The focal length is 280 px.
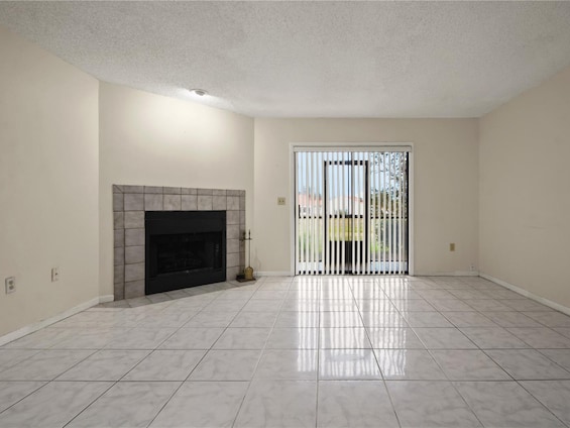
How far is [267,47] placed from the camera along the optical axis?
2.40m

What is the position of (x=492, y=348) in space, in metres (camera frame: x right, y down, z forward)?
(1.52, 0.98, 1.95)

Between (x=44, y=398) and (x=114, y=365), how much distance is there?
357 mm

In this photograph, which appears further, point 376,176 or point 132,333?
point 376,176

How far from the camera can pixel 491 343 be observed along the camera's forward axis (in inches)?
79.5

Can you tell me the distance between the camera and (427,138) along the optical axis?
4108mm

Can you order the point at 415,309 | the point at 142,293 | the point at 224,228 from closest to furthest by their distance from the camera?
1. the point at 415,309
2. the point at 142,293
3. the point at 224,228

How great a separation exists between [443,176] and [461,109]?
0.95 meters

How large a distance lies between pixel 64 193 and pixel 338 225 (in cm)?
334

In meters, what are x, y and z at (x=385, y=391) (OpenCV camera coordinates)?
(0.57, 0.99, 1.53)

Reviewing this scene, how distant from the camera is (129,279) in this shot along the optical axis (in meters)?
3.32

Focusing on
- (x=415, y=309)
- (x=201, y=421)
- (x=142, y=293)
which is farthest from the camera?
(x=142, y=293)

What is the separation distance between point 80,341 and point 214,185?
2.26 meters

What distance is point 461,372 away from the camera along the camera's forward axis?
166 cm

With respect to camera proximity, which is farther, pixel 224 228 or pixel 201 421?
pixel 224 228

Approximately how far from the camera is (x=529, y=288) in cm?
306

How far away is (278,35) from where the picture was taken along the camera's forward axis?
2229 mm

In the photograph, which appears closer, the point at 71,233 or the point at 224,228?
the point at 71,233

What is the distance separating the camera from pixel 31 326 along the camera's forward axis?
8.04 feet

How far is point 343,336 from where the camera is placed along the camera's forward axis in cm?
221

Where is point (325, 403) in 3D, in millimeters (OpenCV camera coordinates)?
(217, 999, 1455)

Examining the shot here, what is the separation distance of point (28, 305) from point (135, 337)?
0.97 m

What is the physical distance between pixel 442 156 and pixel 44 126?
4771 mm
